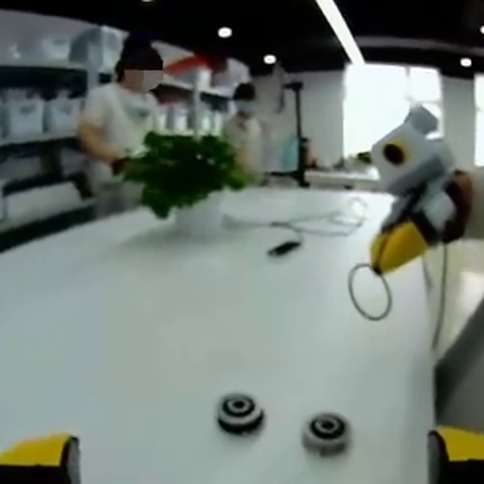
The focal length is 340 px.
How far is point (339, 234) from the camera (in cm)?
95.2
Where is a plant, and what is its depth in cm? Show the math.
Position in the image: (179, 168)
Edges: (137, 183), (233, 146)
Size in the image = √((233 - 137)² + (183 - 146)²) = 103 px
Actual size ≈ 27.7 cm
Distance = focal length · actual size / size in the image = 340 · 27.7 / 103 = 91.4 cm
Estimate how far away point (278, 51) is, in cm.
449.7
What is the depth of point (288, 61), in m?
4.895
